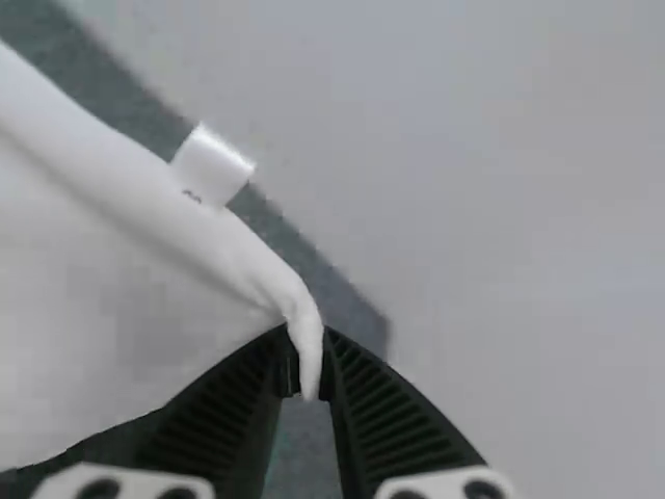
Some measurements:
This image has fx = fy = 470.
how far between the surface at column 369, row 161 and the surface at column 314, row 458 about 0.334 m
What's the range from the camera to the surface at column 548, row 42? about 0.400 m
Of the surface at column 647, row 321 and the surface at column 503, row 293, which one is farther from the camera? the surface at column 503, row 293
what is the distance from camera to the surface at column 218, row 69 minus the distance to the surface at column 402, row 426 about 0.390 m
